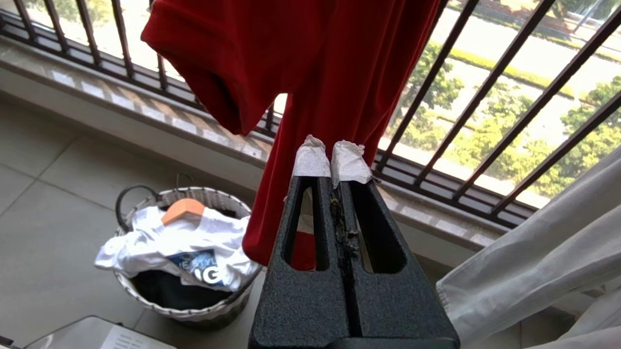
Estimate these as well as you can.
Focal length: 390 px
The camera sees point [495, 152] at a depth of 1.02 m.
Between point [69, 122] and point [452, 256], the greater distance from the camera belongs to point [69, 122].
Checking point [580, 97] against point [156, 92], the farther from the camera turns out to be point [156, 92].
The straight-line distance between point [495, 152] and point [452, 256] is 0.38 m.
